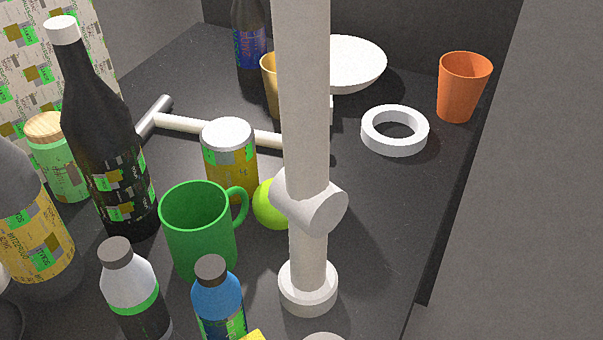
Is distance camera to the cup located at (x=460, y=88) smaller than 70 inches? Yep
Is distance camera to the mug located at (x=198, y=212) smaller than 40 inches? Yep
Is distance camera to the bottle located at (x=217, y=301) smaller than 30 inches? Yep
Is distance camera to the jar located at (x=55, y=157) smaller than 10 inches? Nope
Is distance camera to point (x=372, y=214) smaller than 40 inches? Yep
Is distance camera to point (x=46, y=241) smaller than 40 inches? Yep
